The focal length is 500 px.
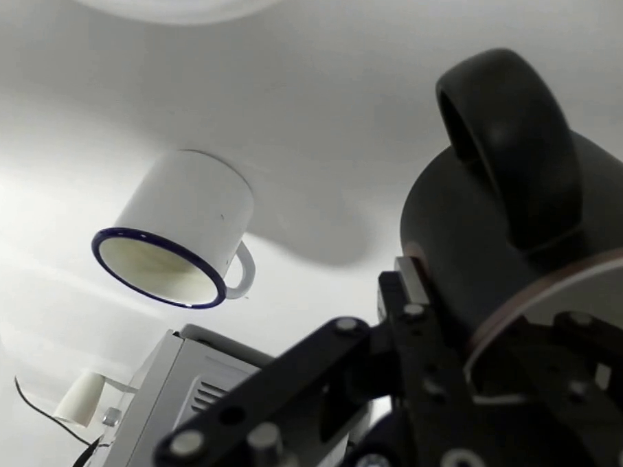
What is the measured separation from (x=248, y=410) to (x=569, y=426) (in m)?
0.056

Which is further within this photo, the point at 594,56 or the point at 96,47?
the point at 96,47

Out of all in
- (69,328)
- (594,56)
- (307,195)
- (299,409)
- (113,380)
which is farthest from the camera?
(113,380)

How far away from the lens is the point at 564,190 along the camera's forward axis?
110 millimetres

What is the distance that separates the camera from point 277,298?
0.473 meters

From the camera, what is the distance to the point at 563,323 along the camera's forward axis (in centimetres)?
11.8

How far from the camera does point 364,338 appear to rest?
11.5 centimetres

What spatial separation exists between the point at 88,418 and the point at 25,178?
2.096 feet

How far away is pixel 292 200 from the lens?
0.353 m

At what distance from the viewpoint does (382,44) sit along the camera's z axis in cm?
23.9

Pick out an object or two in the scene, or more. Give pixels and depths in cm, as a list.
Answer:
- black mug (478, 217): 13.4 cm

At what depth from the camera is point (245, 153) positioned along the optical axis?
1.081ft

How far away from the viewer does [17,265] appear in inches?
23.56

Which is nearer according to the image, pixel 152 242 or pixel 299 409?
pixel 299 409

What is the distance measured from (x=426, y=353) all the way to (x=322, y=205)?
25.0cm

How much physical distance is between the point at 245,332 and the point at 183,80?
32.5 centimetres

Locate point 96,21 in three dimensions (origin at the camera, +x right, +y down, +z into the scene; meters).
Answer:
(-0.117, -0.116, 0.280)

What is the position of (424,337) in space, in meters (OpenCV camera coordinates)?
(0.026, 0.024, 0.113)
